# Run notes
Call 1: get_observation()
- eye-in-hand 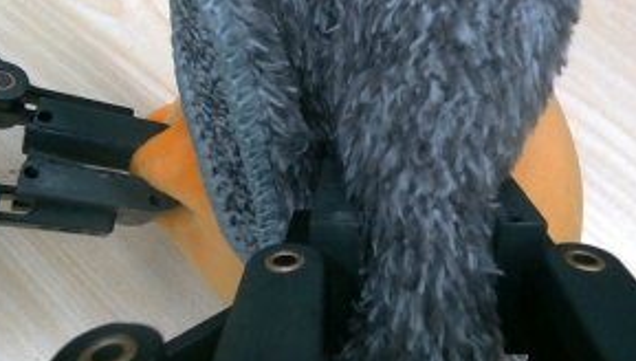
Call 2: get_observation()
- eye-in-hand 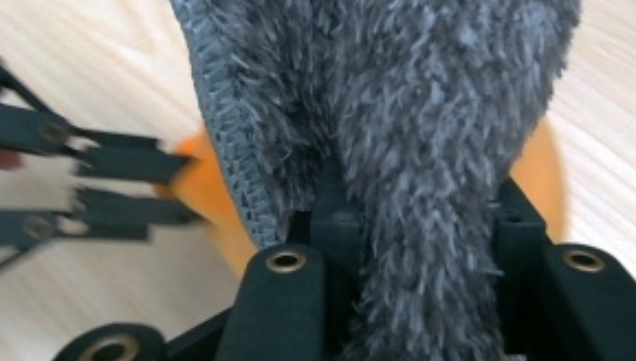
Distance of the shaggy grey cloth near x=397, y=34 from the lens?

roughly 3 inches

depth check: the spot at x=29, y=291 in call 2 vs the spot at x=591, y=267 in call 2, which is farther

the spot at x=29, y=291 in call 2

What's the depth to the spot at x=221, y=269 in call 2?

roughly 9 inches

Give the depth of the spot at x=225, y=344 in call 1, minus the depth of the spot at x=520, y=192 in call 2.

-1 inch

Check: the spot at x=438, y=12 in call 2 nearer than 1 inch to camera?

no

